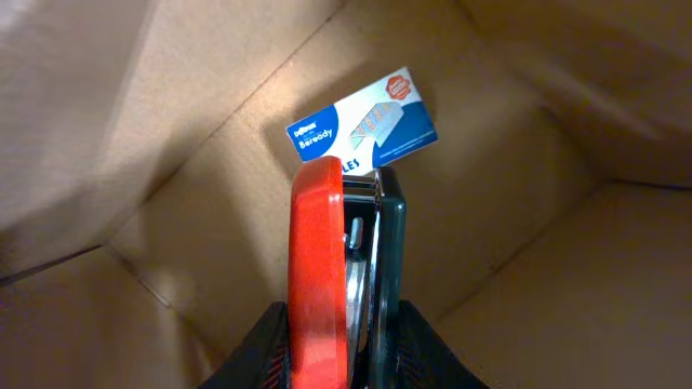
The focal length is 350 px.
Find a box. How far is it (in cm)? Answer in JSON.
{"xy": [373, 128], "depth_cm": 13.6}
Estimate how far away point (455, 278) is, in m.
0.16
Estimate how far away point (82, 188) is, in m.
0.11
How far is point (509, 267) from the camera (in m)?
0.16
